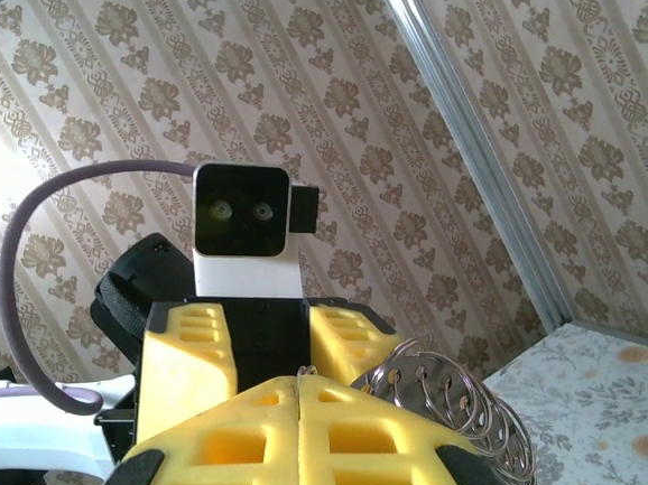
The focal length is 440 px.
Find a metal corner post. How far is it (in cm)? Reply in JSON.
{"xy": [554, 309], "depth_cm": 83.9}
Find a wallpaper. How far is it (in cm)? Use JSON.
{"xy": [547, 39], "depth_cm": 58.7}
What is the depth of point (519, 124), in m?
0.71
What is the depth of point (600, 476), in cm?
50.8
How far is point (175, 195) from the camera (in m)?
0.73
